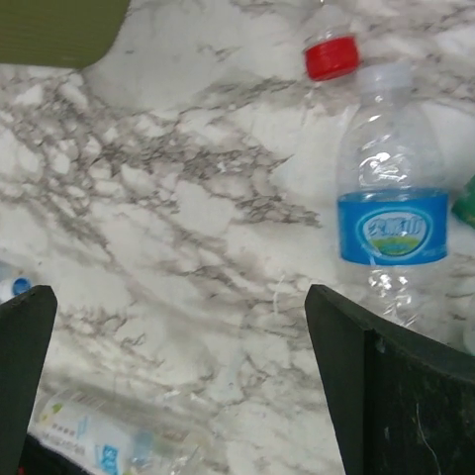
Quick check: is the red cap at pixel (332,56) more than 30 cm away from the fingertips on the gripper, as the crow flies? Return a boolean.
false
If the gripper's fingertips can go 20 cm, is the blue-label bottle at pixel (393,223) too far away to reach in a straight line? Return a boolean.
false
